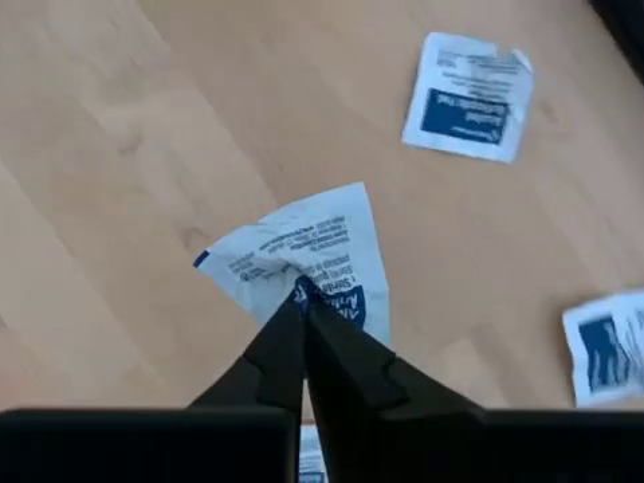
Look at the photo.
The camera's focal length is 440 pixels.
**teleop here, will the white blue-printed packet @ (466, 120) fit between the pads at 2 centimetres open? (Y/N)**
N

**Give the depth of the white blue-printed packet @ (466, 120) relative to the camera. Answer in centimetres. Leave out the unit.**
18.9

